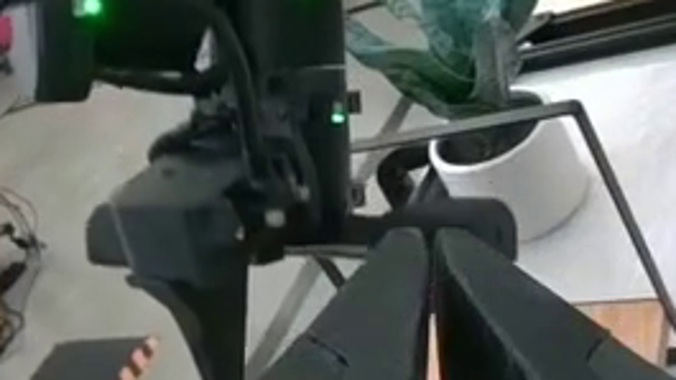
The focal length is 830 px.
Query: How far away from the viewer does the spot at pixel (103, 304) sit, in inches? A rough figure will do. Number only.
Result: 112
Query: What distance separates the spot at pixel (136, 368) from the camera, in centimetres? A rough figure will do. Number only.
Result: 239
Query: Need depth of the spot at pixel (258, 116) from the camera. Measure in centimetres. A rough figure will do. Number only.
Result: 31
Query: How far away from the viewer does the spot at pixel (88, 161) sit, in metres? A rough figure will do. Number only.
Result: 4.02
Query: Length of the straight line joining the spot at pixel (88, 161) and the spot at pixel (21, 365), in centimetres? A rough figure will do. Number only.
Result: 143
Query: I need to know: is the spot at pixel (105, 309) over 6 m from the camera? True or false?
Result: False.
